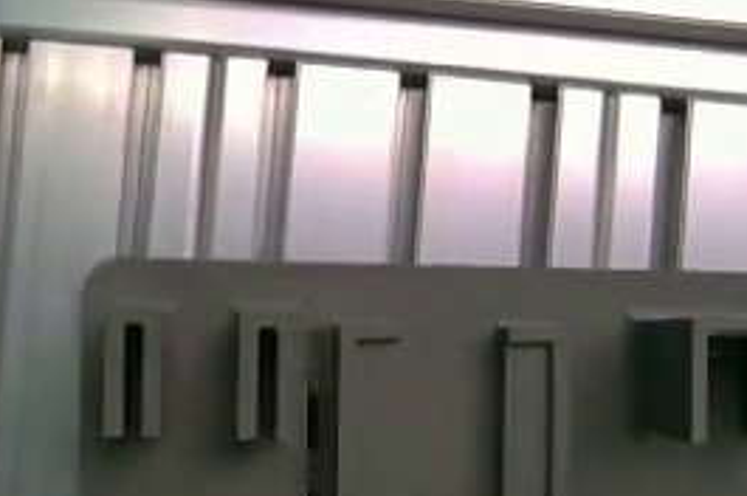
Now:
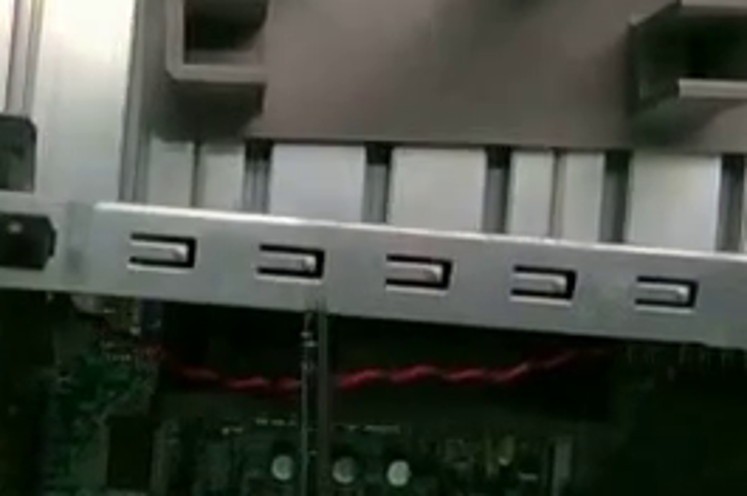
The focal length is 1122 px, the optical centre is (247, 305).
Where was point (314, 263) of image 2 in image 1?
out of view
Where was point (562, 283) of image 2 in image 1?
out of view
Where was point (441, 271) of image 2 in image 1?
out of view
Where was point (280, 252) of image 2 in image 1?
out of view
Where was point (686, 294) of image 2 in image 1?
out of view
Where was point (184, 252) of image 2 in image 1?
out of view
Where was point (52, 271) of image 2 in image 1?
out of view
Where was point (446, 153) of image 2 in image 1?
out of view
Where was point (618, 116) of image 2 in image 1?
out of view
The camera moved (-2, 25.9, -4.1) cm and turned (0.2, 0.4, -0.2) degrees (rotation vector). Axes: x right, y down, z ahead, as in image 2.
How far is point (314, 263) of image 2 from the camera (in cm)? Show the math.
Same point in image 1: out of view, so can't triangulate
Estimated depth ≈ 19.3 cm
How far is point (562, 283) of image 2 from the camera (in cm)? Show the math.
Same point in image 1: out of view, so can't triangulate
Estimated depth ≈ 19.5 cm
